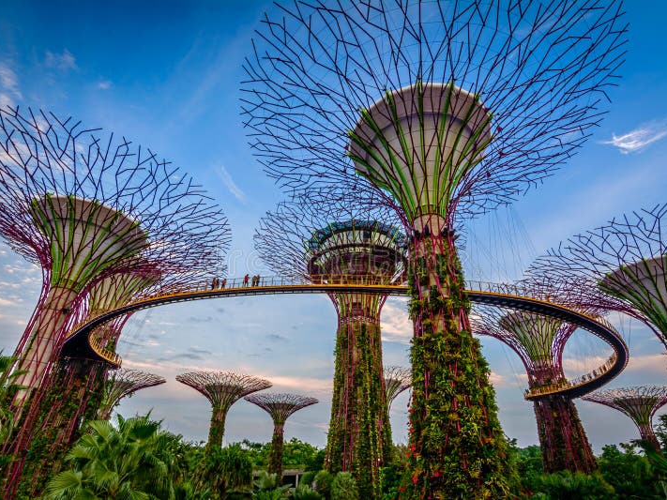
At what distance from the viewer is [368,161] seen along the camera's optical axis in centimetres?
1267

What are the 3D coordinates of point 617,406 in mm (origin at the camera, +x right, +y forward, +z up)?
(26243, 33179, -14417)

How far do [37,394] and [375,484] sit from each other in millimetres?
15345

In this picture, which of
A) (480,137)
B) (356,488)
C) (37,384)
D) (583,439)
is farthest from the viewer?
(583,439)

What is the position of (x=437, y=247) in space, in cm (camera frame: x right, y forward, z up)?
(278, 966, 8)

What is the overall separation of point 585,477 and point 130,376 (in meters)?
30.0

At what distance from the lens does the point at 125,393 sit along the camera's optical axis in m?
29.8

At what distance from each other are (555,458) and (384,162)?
976 inches

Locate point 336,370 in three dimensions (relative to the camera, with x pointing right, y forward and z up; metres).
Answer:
(0.21, 22.21, -7.27)

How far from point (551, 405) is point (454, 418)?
2317 centimetres

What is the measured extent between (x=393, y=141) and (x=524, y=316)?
20382 mm

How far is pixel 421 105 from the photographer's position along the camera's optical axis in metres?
9.75

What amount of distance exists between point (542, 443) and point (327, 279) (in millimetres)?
19300

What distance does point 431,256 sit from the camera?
9.52 meters

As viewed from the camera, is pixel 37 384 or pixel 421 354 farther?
pixel 37 384

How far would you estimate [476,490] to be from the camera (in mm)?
6880

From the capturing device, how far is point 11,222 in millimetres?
14310

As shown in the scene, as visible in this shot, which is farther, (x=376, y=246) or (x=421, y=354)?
(x=376, y=246)

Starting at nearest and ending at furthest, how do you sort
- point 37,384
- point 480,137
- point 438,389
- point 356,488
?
point 438,389
point 480,137
point 37,384
point 356,488

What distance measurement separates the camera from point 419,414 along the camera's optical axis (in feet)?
26.1

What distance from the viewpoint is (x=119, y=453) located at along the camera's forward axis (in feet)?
25.6

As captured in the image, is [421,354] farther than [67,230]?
No

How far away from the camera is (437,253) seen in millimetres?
9569
